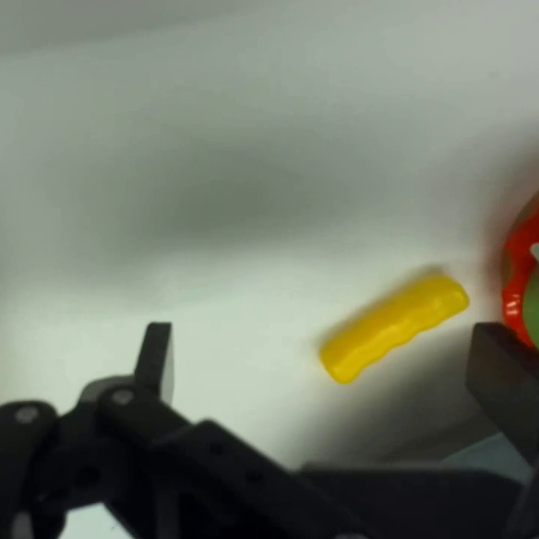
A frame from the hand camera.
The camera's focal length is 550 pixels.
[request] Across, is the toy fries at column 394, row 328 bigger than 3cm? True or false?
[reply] False
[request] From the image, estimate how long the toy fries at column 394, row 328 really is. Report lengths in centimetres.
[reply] 5.3
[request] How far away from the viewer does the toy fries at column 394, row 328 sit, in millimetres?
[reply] 189
